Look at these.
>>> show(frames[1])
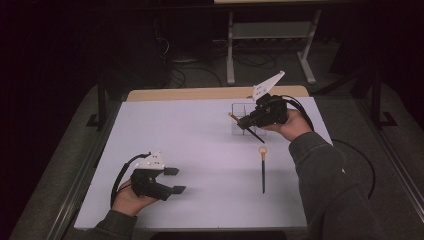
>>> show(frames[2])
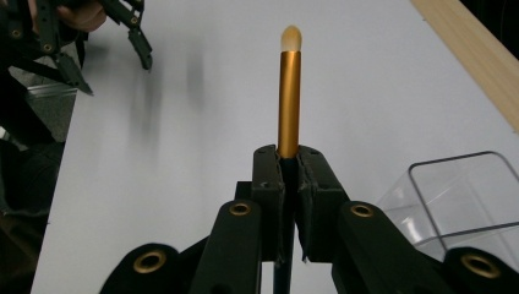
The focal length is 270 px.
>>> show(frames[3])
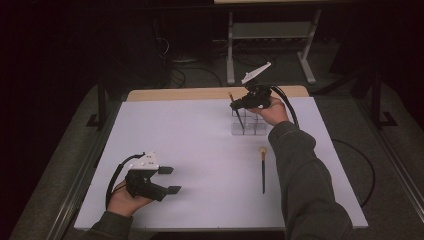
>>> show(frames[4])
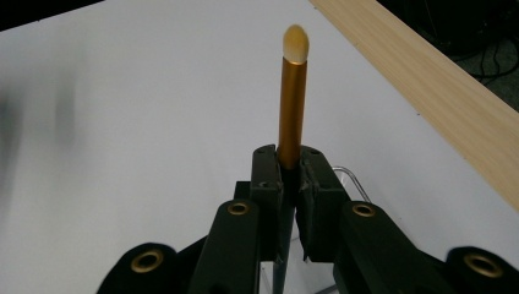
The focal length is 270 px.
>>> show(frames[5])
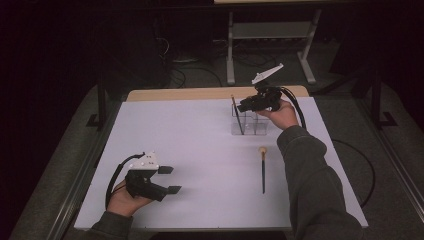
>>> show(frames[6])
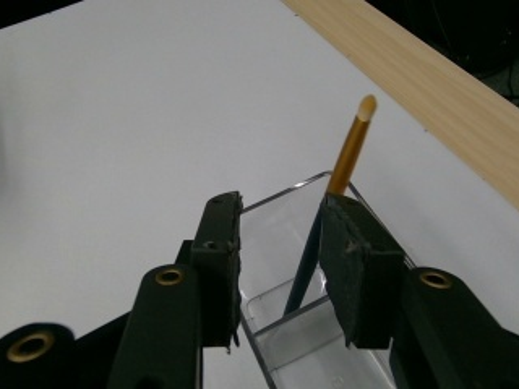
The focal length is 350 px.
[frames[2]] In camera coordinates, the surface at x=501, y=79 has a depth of 35.1cm.
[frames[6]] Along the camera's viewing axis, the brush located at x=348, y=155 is 13.0cm out.
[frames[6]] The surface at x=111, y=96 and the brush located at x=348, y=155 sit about 29.1cm from each other.
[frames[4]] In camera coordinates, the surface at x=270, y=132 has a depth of 26.0cm.
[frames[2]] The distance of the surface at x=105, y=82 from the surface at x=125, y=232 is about 21.6cm.
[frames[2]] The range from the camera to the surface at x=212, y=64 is 36.8cm.
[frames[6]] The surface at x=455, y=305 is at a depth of 6.2cm.
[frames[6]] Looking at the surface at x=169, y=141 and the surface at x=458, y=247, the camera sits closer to the surface at x=458, y=247.
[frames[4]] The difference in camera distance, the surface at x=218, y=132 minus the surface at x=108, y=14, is -14.0cm.
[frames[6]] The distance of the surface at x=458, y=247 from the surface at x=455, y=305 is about 19.4cm.
